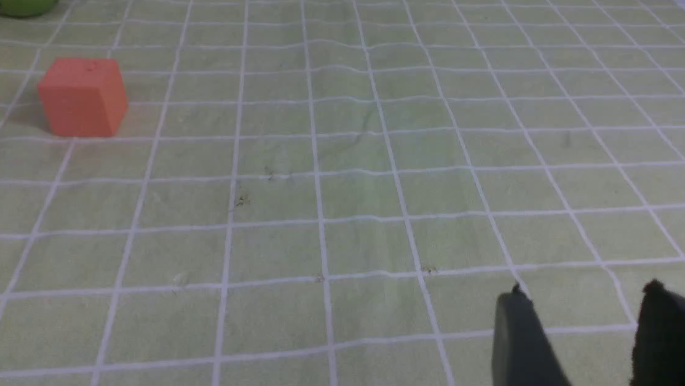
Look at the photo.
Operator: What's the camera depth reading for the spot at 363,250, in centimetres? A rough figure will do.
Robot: 28 cm
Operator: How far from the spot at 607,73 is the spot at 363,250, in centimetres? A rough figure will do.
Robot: 27 cm
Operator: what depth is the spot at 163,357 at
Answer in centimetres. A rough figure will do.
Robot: 24 cm
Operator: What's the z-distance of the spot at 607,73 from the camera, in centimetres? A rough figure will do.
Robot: 42 cm
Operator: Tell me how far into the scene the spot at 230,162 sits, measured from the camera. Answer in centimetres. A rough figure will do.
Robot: 34 cm
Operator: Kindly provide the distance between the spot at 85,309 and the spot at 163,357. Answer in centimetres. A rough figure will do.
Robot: 5 cm
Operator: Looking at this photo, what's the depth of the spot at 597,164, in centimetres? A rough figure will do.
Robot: 34 cm
